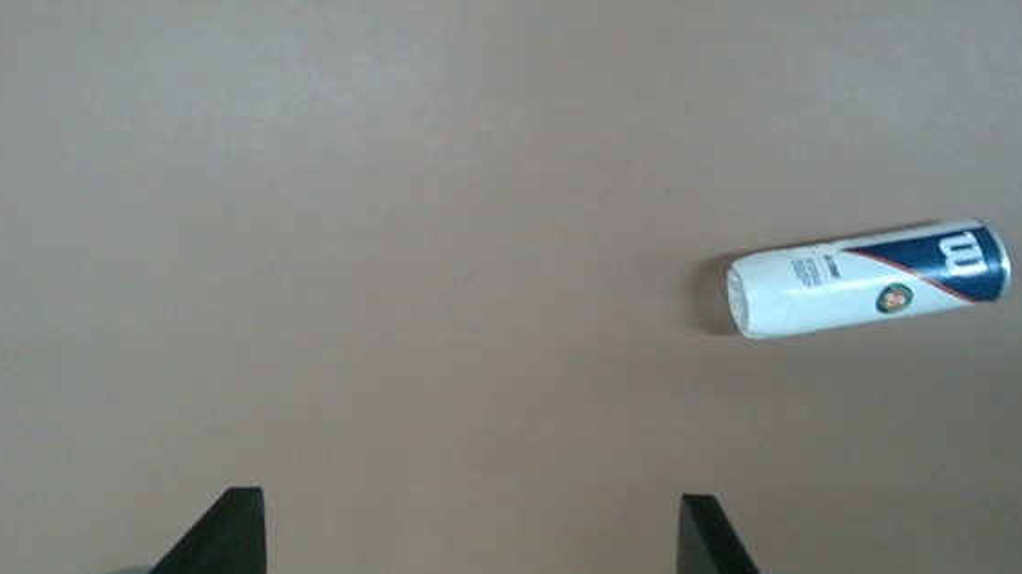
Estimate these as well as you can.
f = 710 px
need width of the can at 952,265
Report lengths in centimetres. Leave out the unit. 7.1
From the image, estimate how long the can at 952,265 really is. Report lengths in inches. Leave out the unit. 8.8
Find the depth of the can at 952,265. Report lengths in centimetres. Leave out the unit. 56.8
